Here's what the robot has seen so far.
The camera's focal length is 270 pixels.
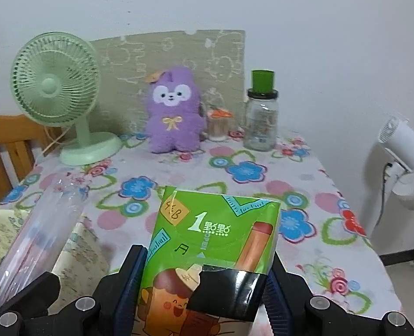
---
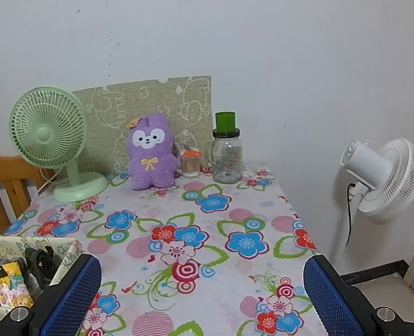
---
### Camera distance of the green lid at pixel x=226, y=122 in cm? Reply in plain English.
The z-distance from the camera to the green lid at pixel x=226, y=122 is 67.6 centimetres.

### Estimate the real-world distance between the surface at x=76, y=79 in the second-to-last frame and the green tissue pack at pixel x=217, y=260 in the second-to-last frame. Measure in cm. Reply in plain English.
Measured point to point, the surface at x=76, y=79 in the second-to-last frame and the green tissue pack at pixel x=217, y=260 in the second-to-last frame are 51.6 centimetres apart.

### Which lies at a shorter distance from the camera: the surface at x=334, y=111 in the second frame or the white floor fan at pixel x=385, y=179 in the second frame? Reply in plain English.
The nearer to the camera, of the surface at x=334, y=111 in the second frame and the white floor fan at pixel x=385, y=179 in the second frame, is the white floor fan at pixel x=385, y=179 in the second frame.

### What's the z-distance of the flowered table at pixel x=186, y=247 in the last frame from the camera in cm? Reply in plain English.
The depth at the flowered table at pixel x=186, y=247 in the last frame is 48.3 centimetres.

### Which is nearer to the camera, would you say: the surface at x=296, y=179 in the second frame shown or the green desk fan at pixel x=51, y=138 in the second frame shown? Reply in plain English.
When the surface at x=296, y=179 in the second frame shown and the green desk fan at pixel x=51, y=138 in the second frame shown are compared by distance to the camera, the closer is the green desk fan at pixel x=51, y=138 in the second frame shown.

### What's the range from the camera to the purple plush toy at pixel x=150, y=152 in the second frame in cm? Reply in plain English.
The estimated depth of the purple plush toy at pixel x=150, y=152 in the second frame from the camera is 71.3 centimetres.

